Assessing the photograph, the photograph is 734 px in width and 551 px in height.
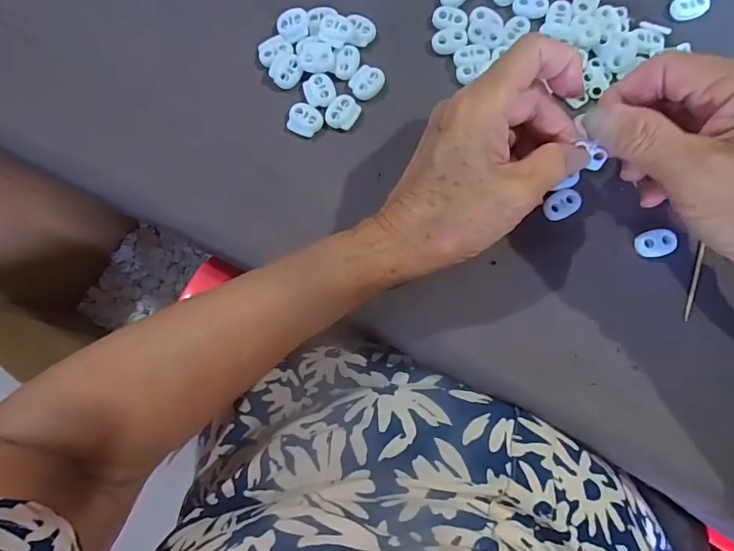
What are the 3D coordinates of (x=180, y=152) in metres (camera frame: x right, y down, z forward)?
(-0.213, -0.140, 0.515)

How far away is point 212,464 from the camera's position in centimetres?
30.0

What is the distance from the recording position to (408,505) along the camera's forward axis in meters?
0.215

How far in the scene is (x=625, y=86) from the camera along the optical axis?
0.733 ft

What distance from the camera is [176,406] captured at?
0.770 ft

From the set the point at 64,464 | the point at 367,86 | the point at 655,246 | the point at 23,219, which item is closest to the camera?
the point at 64,464

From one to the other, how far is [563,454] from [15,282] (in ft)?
2.579

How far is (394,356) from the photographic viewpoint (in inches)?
11.63

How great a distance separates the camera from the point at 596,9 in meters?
0.284

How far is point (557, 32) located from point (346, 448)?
0.924 ft

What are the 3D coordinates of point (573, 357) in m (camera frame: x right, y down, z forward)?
(0.117, 0.046, 0.255)

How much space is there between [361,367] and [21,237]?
2.097 feet

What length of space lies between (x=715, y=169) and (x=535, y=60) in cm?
9.2

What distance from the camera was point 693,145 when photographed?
197 mm

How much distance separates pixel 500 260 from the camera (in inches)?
10.56

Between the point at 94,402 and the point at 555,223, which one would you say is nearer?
the point at 94,402

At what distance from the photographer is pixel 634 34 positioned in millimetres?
277

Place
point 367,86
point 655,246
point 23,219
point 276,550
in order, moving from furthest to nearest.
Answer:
point 23,219
point 367,86
point 655,246
point 276,550

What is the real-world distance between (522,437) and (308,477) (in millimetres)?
117

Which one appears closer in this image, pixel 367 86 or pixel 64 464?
pixel 64 464

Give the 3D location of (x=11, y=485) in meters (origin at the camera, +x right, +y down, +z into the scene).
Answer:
(-0.169, 0.099, 0.214)

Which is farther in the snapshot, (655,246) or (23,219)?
(23,219)

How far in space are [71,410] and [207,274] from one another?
0.122 meters
